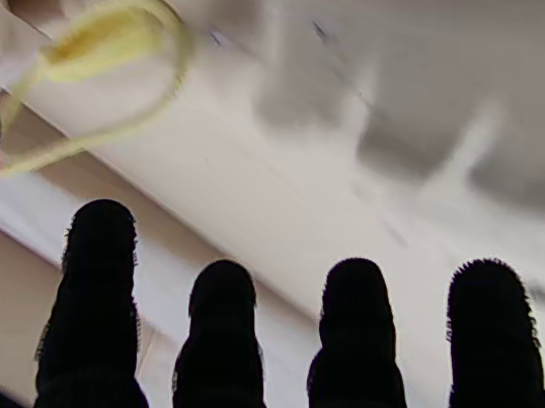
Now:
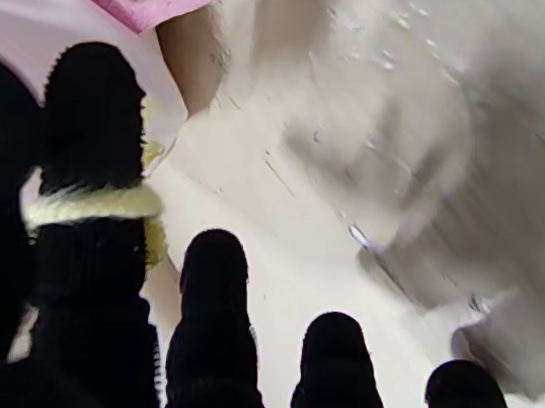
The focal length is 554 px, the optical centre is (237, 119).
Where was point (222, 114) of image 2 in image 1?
[82, 4]
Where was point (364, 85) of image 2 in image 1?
out of view
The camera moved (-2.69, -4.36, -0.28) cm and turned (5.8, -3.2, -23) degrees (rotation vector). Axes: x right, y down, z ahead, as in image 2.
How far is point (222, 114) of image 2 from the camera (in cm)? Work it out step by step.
Match in image 1: (82, 4)
Lens distortion: small
Corrected for the turn = (82, 4) rotated by (-5.8, 3.2, 23) degrees = (161, 18)
Shift in y = 18 - 114 = -96 px
Pixels from centre = 18 - 119 = -101 px
Depth = (focal length · move down - pixels from centre · move ahead) / shift = (554 · (-4.36) - (-101) · (-0.28)) / (-96) = (-2415.44 - 28.28) / (-96) = -2443.72 / (-96) = 25.5 cm
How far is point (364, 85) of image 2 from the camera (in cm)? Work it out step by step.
Match in image 1: out of view, so can't triangulate
Depth by eye ≈ 14.8 cm
